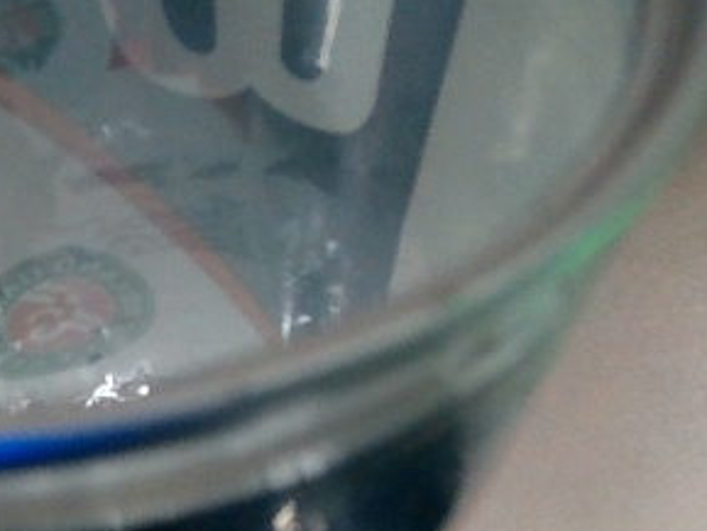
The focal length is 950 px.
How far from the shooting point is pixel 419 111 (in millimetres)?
133

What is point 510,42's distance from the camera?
12.4cm

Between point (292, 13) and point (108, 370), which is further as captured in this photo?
point (108, 370)

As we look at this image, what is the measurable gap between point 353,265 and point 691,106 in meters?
0.052

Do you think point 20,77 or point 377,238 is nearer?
point 20,77

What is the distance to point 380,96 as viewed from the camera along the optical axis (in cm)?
13.2

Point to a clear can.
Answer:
(81,241)

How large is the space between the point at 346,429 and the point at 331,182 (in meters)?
0.043

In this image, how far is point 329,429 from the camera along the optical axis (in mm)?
110

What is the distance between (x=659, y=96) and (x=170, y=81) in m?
0.066

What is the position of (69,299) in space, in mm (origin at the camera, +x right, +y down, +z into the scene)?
(-47, 6, 152)

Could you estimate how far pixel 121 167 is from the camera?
140mm

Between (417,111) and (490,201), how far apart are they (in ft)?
0.057

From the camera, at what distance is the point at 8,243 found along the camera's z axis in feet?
0.471

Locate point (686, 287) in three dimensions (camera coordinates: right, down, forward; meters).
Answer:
(0.056, 0.004, 0.171)

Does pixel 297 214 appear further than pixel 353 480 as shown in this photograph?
Yes

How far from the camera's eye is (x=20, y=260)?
146 mm

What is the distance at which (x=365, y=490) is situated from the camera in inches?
4.44
